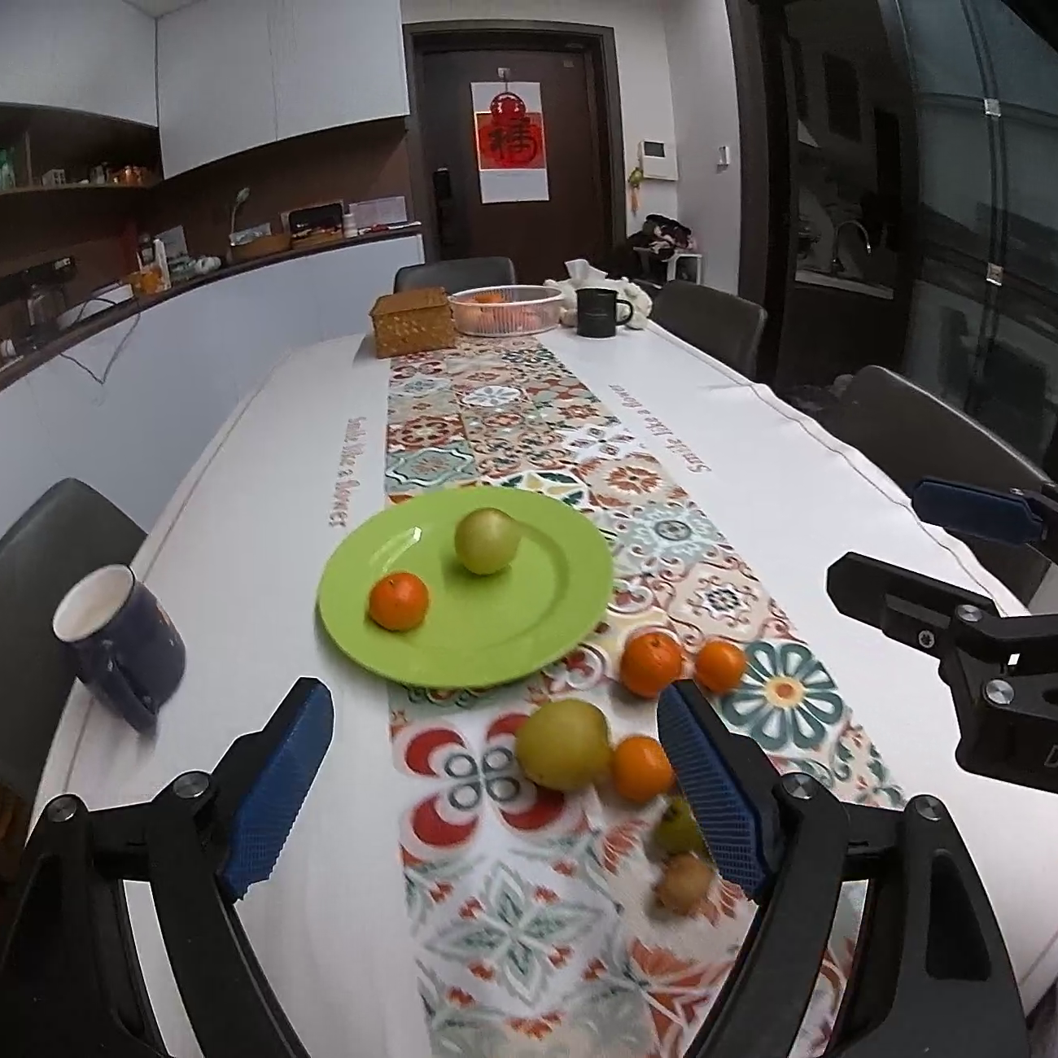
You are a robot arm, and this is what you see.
Prompt: For an arm entering from the left edge of the camera's view, which of the black mug at (127, 648) or the green apple at (489, 538) is first in line?
Response: the black mug

Prompt: If a scanner bar swept this photo starting at its right side, which would it pass over later, the black mug at (127, 648) or the green apple at (489, 538)?
Response: the black mug

Prompt: Making a collage where they overlap and the real depth order is kept, which of the matt patterned cloth runner at (548, 949) or the green apple at (489, 538) goes in front?
Response: the matt patterned cloth runner

